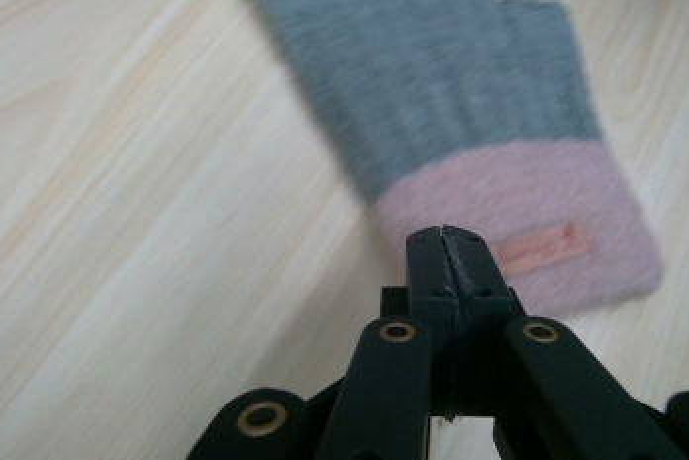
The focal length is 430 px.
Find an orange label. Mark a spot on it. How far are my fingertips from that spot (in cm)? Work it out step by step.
Where the fingertips would meet: pixel (440, 264), depth ≈ 11.4 cm
Orange label: pixel (545, 246), depth ≈ 12.8 cm
Forward = object depth − fingertip depth = 12.8 − 11.4 = 1.4 cm
Right of the fingertips ≈ 3.3 cm
Down from the fingertips ≈ -0.4 cm
Straight-line distance = √(forward² + right² + down²) = √(1.4² + 3.3² + (-0.4)²) = 3.6 cm
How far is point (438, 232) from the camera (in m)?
0.11
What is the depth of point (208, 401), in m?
0.12
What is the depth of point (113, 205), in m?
0.12
